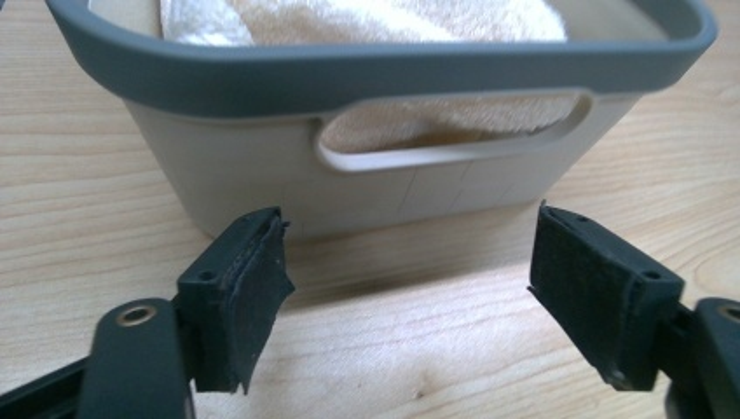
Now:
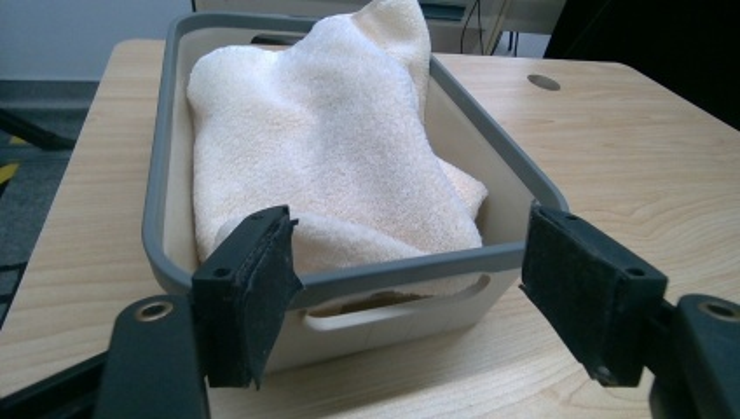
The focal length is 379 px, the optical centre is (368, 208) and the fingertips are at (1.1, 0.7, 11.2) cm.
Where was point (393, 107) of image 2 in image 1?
out of view
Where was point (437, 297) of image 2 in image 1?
[510, 137]
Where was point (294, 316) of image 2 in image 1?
[302, 142]
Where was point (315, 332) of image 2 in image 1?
[334, 174]
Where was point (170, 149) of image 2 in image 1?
out of view
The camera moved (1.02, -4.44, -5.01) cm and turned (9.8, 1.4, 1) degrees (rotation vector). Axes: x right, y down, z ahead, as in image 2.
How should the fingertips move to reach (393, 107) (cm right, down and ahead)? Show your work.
Match in image 1: out of view, so can't triangulate
Depth ≈ 20.4 cm
Right of the camera = (x - centre x) * depth / focal length = (393 - 368) * 20.4 / 379 = 1.3 cm
Down from the camera = (y - centre y) * depth / focal length = (107 - 208) * 20.4 / 379 = -5.4 cm
From the fingertips = (right, down, depth) - fingertips = (1.3, -5.4, 20.4) - (1.1, 0.7, 11.2) = (0.2, -6.1, 9.2) cm
Would closing now pinch that exact spot? no
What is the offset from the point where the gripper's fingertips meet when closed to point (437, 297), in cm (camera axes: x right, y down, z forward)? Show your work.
Match in image 1: (510, 137)
Lens distortion: small
With the camera's turn undone = (510, 137) rotated by (-9.8, -1.4, -1) degrees = (496, 201)
Shift in y = 201 - 297 = -96 px
Pixels from centre = 201 - 208 = -7 px
Depth = (focal length * move down - pixels from centre * move ahead) / shift = (379 * (-4.44) - (-7) * (-5.01)) / (-96) = (-1682.76 - 35.07) / (-96) = -1717.83 / (-96) = 17.9 cm
Right of the camera = (x - centre x) * depth / focal length = (437 - 368) * 17.9 / 379 = 3.3 cm
Down from the camera = (y - centre y) * depth / focal length = (297 - 208) * 17.9 / 379 = 4.2 cm
From the fingertips = (right, down, depth) - fingertips = (3.3, 4.2, 17.9) - (1.1, 0.7, 11.2) = (2.2, 3.5, 6.7) cm
Would closing now pinch that exact spot? no
